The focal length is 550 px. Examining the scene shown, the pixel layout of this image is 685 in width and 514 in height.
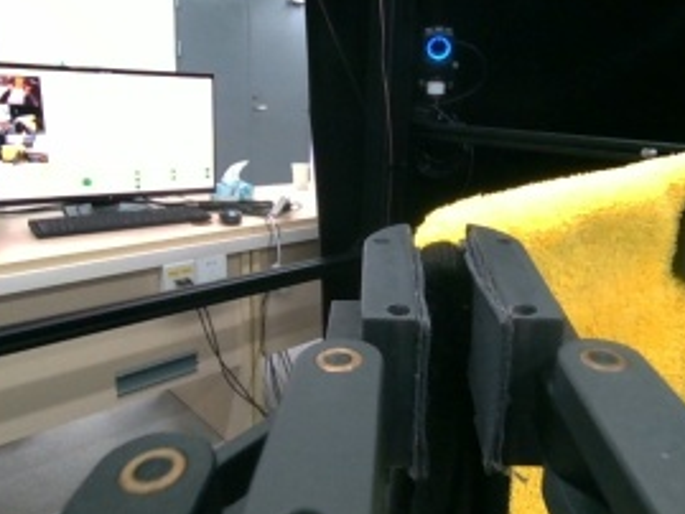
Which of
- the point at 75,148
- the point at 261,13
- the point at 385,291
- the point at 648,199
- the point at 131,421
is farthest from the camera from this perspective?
the point at 261,13

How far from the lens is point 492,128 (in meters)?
1.217

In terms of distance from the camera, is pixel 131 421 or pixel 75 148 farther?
pixel 131 421

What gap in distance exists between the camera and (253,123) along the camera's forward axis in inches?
189.46

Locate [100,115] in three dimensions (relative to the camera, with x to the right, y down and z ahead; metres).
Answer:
(-0.659, -0.389, 1.552)

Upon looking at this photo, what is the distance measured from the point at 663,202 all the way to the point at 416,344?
135mm

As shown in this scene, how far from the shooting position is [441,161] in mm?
1382

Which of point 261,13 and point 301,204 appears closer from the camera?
point 301,204

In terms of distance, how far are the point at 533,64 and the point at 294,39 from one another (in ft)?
13.331

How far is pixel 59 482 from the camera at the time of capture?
165.9 cm

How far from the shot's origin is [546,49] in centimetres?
112.2

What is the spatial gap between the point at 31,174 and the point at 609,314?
1.640 metres

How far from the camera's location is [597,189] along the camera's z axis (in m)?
0.157

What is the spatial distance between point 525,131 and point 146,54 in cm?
333.2

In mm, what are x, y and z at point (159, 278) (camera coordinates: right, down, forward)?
(-450, 52, 1405)

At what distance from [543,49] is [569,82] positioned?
0.312 feet

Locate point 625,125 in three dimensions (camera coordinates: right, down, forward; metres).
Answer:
(0.545, -0.253, 1.019)

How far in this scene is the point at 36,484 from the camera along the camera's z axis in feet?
5.421

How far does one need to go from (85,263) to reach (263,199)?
2.177ft

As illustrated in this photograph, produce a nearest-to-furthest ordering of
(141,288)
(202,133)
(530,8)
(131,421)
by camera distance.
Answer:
1. (530,8)
2. (141,288)
3. (202,133)
4. (131,421)

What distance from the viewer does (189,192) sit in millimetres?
1743

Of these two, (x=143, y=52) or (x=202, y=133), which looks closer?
(x=202, y=133)

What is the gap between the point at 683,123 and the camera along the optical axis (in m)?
0.936
